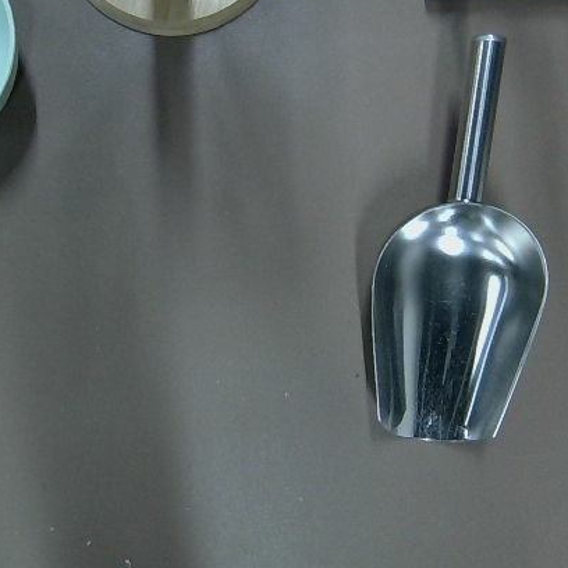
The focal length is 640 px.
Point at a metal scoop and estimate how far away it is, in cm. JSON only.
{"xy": [461, 276], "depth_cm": 37.0}
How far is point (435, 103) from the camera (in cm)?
40.7
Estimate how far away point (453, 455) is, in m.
0.393
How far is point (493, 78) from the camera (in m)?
0.354
